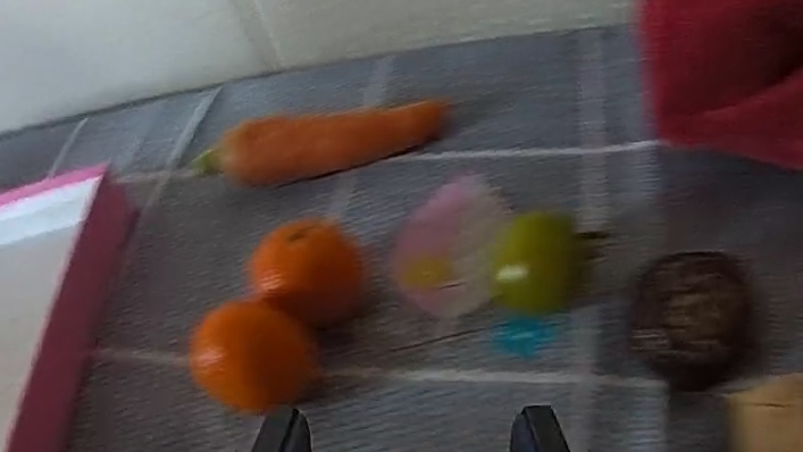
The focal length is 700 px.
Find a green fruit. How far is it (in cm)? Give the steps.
Position in the image: (540, 258)
Edge pixels: (531, 314), (548, 212)
Apparent size = sqrt((548 - 531)**2 + (314 - 212)**2) = 103 px
True size ~ 3.3 cm
Depth = focal length * true size / apparent size = 700 * 3.3 / 103 = 22.4 cm
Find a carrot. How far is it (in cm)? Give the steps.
Position in the image: (268, 150)
Edge pixels: (198, 157), (438, 134)
Apparent size = sqrt((438 - 198)**2 + (157 - 134)**2) = 241 px
True size ~ 10.9 cm
Depth = focal length * true size / apparent size = 700 * 10.9 / 241 = 31.7 cm
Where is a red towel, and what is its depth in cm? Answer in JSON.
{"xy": [767, 17], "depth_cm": 21.2}
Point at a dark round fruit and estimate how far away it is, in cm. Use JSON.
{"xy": [692, 304], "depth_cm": 18.9}
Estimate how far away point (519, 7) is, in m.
0.335
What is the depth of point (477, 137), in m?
0.297
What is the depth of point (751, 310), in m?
0.186
